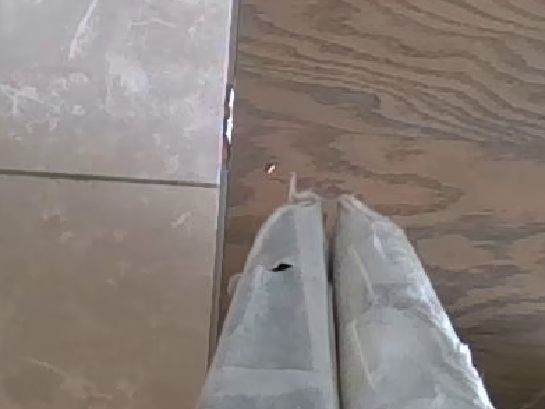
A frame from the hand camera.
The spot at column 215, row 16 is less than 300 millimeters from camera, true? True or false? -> false
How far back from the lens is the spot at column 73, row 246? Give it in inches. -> 22.7
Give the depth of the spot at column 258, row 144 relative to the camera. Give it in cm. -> 58.5
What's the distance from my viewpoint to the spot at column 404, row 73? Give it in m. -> 0.586
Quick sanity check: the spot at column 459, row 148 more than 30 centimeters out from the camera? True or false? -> true
